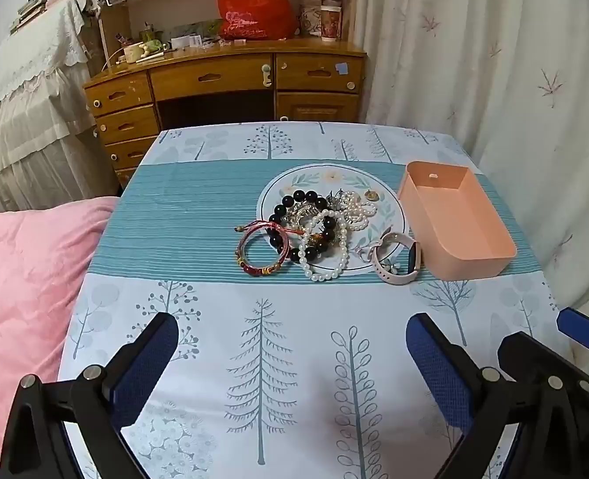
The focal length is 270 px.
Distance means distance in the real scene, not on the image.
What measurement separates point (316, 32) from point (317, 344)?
1311 mm

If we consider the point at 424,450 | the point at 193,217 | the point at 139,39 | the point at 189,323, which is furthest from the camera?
the point at 139,39

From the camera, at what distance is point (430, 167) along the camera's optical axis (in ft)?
1.21

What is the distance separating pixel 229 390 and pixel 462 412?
0.668 feet

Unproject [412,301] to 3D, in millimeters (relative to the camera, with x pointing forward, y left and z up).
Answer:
(268, -128, -67)

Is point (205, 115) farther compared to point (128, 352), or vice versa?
point (205, 115)

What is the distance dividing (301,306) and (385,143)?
36.4cm

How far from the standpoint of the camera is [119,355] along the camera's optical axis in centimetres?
7.1

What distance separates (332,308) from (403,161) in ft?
1.02

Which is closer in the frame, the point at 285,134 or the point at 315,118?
the point at 285,134

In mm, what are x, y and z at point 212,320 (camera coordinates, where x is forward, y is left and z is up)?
(251, 81, -80)

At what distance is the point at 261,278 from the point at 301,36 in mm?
1203

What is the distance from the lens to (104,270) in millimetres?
281

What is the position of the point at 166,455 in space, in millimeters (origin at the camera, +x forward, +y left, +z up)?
(161, 111, -190)

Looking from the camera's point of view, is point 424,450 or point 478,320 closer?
point 424,450

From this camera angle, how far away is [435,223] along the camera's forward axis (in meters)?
0.34

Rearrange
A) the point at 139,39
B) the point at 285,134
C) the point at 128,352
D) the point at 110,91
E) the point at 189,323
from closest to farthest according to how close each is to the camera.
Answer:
the point at 128,352 → the point at 189,323 → the point at 285,134 → the point at 110,91 → the point at 139,39

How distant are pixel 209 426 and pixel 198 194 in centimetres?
29.7

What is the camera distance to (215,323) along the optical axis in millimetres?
249

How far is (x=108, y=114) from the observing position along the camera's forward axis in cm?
86.6

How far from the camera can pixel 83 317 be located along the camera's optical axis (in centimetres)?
23.6

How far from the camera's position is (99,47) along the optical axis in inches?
30.80

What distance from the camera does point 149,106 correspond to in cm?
88.9
